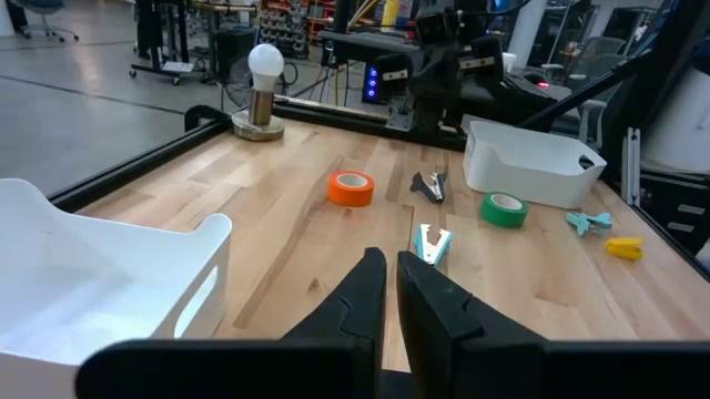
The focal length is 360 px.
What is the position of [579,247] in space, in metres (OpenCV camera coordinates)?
(0.294, 0.059, 0.472)

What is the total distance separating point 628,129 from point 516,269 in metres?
0.528

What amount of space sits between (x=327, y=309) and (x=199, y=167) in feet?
1.653

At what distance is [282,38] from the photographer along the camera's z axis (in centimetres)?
334.3

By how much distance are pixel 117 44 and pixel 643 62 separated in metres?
4.789

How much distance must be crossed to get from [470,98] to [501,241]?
2.175ft

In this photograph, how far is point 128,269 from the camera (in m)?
0.323

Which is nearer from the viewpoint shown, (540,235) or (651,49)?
(540,235)

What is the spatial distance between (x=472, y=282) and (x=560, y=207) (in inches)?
11.74

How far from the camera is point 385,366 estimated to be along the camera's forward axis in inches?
11.64

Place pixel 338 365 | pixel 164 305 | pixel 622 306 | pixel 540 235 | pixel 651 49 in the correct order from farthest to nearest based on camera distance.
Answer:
1. pixel 651 49
2. pixel 540 235
3. pixel 622 306
4. pixel 164 305
5. pixel 338 365

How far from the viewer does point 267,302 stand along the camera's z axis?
1.092ft

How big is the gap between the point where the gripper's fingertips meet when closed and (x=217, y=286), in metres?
0.215

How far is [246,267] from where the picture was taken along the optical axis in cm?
36.3

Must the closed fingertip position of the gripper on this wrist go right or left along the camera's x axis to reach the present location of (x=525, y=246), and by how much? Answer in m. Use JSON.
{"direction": "right", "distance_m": 0.204}

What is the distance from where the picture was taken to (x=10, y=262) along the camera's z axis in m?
0.273

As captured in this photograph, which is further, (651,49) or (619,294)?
(651,49)

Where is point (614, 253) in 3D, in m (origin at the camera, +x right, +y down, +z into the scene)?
(0.340, 0.067, 0.472)

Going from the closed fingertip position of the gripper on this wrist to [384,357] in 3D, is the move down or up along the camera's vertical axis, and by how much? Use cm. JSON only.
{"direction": "down", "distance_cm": 11.1}

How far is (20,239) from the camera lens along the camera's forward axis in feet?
0.918

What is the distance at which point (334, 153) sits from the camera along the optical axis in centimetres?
61.9

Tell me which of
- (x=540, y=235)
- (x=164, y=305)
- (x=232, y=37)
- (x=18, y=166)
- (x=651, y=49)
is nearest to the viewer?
(x=164, y=305)

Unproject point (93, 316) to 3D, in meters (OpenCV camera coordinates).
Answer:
(-0.215, 0.092, 0.288)

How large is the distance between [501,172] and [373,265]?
528mm

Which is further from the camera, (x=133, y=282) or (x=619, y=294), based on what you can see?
(x=619, y=294)

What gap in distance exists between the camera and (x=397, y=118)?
0.793m

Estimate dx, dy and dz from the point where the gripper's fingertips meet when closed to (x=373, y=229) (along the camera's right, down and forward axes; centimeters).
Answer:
(0.9, 1.4, 33.5)
